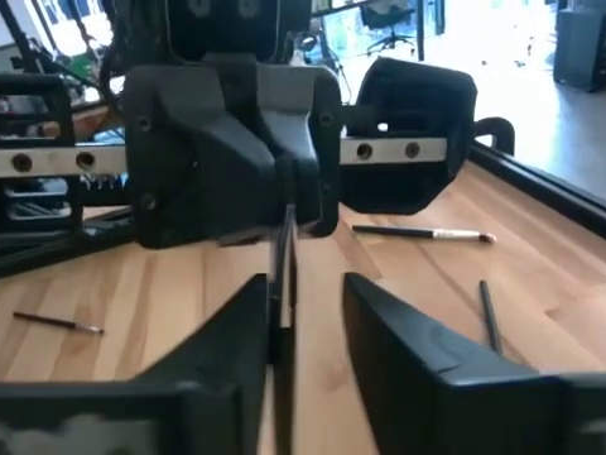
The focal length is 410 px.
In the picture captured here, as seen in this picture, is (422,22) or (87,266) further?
(422,22)

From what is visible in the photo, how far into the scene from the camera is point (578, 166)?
2090 mm

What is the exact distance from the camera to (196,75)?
12.5cm

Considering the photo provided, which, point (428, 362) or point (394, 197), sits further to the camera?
point (394, 197)

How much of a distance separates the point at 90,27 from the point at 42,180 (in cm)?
281.7

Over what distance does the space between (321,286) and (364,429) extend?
0.143m

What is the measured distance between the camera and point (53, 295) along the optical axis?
44.9cm

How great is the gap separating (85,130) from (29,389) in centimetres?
158.4

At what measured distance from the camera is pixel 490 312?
1.037ft

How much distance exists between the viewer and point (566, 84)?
9.873 ft

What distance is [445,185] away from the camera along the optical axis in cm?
17.7

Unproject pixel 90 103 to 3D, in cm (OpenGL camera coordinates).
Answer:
(-81.4, 47.6, -150.8)

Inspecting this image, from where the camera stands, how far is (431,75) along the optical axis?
0.156 metres

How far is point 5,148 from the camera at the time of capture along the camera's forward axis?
12.6 centimetres

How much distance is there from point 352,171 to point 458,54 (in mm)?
4348

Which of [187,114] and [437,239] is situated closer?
[187,114]

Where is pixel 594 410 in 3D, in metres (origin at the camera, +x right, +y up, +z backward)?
(0.025, -0.016, -0.037)
